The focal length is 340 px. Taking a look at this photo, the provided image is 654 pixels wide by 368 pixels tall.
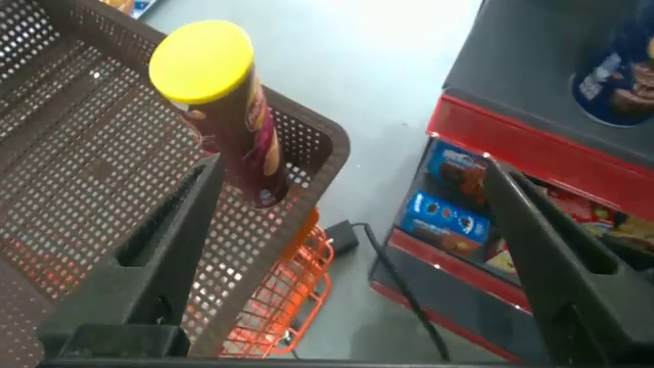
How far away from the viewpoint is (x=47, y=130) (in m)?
0.452

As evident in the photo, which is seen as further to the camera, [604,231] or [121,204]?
[604,231]

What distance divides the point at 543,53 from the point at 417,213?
31.6 cm

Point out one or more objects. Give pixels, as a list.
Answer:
- cart basket [327, 143]
- yellow-lidded can [230, 112]

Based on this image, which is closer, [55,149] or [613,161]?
[613,161]

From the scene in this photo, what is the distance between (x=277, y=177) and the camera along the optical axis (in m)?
0.341

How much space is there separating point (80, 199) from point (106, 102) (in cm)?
14.6

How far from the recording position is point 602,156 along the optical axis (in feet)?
0.814

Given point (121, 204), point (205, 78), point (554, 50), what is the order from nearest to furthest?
point (205, 78)
point (554, 50)
point (121, 204)

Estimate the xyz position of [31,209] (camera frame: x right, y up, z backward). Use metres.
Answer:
(-0.364, -0.022, -0.408)

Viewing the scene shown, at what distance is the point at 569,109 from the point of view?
0.871 ft

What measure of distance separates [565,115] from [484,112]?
0.063m

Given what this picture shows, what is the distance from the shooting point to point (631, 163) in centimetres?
24.3

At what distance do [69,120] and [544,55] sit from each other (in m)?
0.570

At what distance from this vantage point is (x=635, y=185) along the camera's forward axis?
24.3 centimetres

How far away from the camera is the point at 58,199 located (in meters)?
0.412

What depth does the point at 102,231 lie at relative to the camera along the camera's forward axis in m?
0.396

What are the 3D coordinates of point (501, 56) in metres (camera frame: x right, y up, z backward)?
(0.154, 0.118, -0.291)
